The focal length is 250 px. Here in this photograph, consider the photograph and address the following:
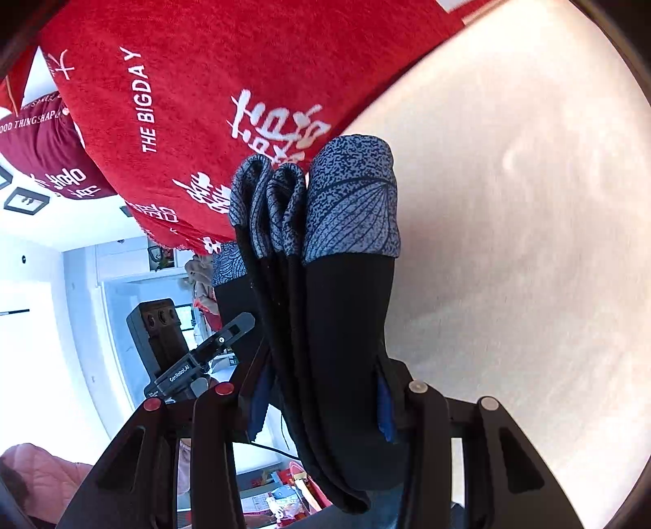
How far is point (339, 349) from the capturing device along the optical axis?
9.2 cm

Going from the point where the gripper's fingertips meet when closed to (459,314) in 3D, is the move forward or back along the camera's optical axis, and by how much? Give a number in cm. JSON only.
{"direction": "forward", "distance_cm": 5.3}

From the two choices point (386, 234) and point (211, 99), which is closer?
point (386, 234)

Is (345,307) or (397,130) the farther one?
(397,130)

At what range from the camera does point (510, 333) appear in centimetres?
13.9

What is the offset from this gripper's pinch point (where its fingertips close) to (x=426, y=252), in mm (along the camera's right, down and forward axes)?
(94, -57, 85)

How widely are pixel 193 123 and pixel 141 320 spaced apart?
0.31m

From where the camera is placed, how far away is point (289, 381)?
0.329 feet

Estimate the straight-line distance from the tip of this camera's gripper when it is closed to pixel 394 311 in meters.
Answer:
0.15

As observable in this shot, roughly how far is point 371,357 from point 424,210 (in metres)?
0.17

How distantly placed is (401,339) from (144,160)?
2.033 ft

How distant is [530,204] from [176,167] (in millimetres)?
608

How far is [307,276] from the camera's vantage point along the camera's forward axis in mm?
96

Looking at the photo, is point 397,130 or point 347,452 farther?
point 397,130

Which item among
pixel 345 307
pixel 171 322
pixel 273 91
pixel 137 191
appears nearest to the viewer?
pixel 345 307

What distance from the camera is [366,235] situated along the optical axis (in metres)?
0.09

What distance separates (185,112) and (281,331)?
382 millimetres

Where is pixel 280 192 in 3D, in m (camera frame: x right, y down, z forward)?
(-0.018, -0.036, 0.105)

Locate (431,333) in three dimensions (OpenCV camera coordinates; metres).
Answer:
(0.100, 0.053, 0.212)

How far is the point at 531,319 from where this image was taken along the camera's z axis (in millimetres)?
124

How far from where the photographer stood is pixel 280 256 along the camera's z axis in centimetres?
10.5

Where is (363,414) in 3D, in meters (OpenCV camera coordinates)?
(0.017, 0.056, 0.090)

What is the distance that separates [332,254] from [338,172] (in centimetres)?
3.4

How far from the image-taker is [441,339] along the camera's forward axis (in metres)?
0.20

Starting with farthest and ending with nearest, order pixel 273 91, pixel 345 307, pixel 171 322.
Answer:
pixel 171 322
pixel 273 91
pixel 345 307

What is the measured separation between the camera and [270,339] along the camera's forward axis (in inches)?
3.99

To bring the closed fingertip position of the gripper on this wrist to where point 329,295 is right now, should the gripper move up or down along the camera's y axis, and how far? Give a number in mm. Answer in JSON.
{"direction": "up", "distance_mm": 29}
